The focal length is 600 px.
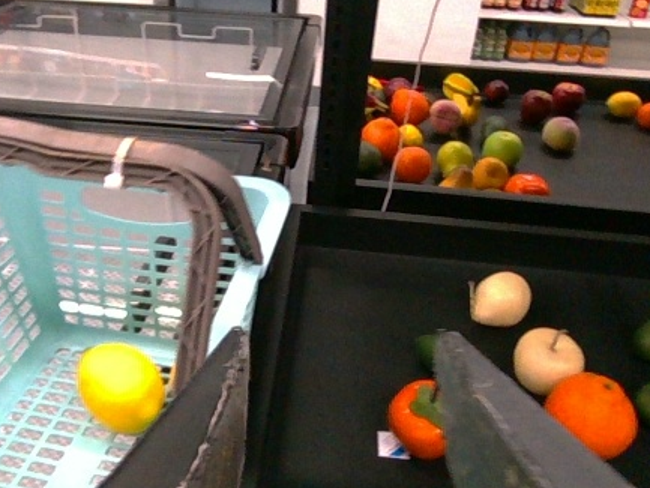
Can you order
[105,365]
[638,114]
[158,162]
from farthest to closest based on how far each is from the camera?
[638,114] > [105,365] > [158,162]

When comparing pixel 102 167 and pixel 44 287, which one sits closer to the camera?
pixel 102 167

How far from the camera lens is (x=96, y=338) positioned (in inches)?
22.80

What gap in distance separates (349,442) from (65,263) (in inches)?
14.88

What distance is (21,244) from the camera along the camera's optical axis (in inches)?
20.82

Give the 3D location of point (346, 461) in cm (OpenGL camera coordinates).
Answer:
(2.3, -24.5, -68.6)

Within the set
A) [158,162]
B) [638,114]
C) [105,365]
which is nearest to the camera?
[158,162]

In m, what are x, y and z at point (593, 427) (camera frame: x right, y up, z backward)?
(0.293, -0.200, -0.678)

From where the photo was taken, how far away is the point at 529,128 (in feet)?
5.067

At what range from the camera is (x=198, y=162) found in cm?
28.3

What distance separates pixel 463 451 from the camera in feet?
0.299

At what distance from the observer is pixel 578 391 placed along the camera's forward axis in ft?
2.297

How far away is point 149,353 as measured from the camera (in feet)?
1.872

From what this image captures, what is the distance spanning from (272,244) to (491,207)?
743 mm

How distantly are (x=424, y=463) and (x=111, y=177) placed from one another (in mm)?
547

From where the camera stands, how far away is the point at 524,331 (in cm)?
88.7

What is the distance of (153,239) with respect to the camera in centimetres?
53.5

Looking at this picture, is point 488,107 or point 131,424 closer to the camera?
point 131,424

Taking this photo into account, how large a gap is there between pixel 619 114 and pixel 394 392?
1.239 meters

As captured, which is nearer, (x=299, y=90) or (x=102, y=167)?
(x=102, y=167)

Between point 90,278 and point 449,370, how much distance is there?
1.724 feet

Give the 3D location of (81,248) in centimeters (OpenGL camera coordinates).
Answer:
(-22.7, -0.4, -54.6)

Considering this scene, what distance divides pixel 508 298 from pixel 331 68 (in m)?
0.418
